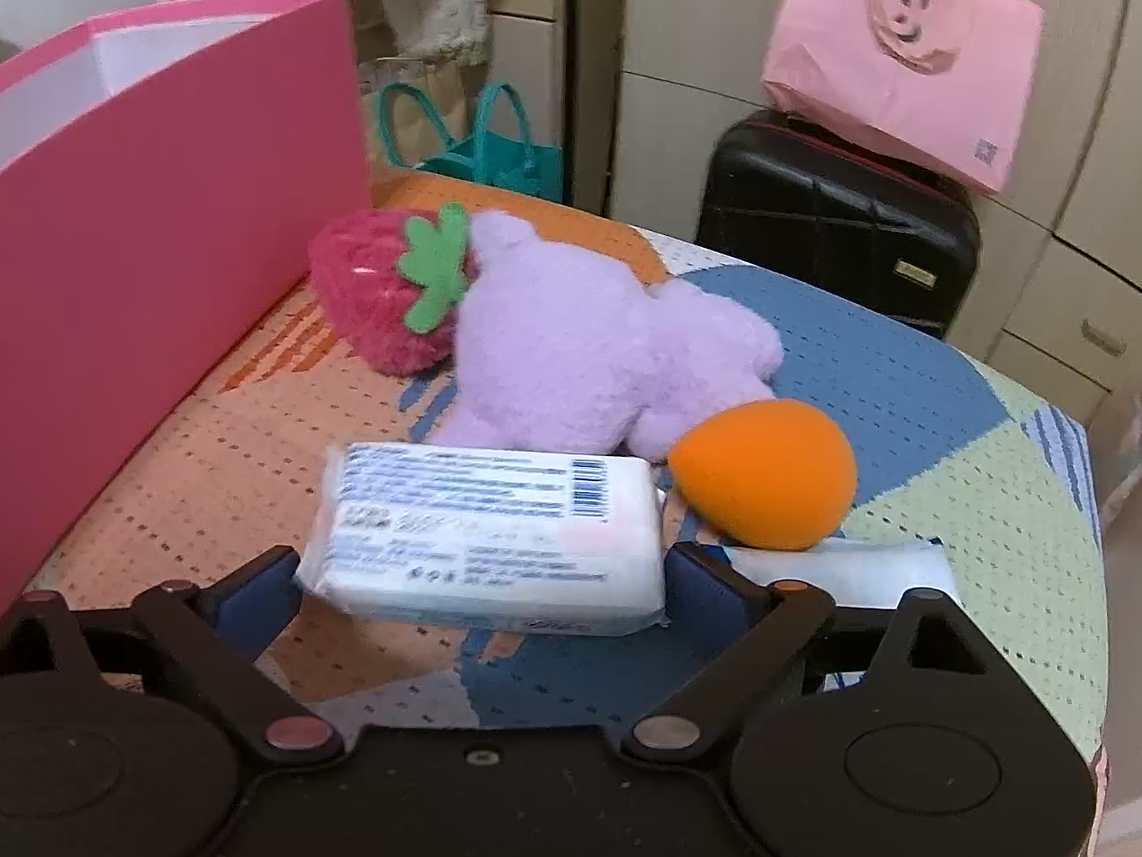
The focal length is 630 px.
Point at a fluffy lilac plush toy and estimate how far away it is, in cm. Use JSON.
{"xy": [567, 356], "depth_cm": 16.7}
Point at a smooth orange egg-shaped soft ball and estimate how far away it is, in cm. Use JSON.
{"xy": [767, 469], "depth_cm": 13.6}
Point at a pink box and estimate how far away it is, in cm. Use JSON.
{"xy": [42, 261], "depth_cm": 13.1}
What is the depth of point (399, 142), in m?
0.937
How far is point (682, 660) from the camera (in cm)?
13.9
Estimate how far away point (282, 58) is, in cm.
18.2
